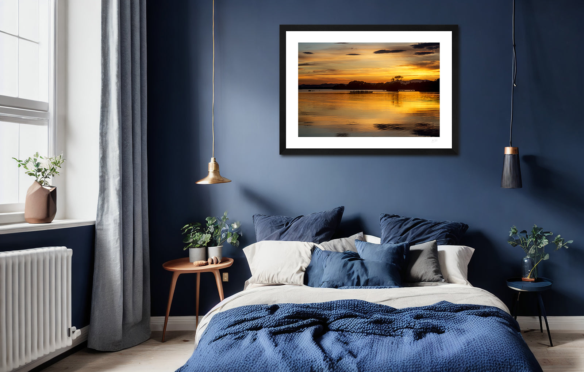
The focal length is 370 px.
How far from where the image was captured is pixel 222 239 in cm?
302

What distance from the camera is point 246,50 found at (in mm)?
3133

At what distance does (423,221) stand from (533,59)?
5.41 feet

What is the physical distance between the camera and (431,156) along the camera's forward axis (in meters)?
3.10

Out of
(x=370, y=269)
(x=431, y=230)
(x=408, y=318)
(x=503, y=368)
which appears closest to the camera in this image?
(x=503, y=368)

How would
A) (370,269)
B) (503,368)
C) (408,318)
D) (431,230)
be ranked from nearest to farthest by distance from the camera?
(503,368) → (408,318) → (370,269) → (431,230)

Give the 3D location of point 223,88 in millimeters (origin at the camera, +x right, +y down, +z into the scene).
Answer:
(-582, -834, 3145)

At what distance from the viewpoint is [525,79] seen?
3068 millimetres

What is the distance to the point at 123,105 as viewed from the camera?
275 cm

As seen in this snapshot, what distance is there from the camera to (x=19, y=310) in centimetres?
210

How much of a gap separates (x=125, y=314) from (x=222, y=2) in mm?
2626

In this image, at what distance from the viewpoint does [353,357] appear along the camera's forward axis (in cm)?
147

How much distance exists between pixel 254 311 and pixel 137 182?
1564mm

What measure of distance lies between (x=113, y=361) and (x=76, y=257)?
2.48ft

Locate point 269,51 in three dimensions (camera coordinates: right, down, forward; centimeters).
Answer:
(-19, -114, 313)

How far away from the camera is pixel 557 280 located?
10.0 ft

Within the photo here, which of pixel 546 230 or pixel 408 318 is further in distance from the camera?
pixel 546 230

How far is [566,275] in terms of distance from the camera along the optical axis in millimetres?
3045

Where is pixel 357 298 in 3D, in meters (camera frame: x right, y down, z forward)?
(0.37, 0.63, 2.07)

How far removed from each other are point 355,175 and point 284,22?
1427 mm

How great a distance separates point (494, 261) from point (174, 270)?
2.58m

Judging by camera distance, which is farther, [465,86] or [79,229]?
[465,86]

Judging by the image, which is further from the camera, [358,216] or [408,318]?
[358,216]
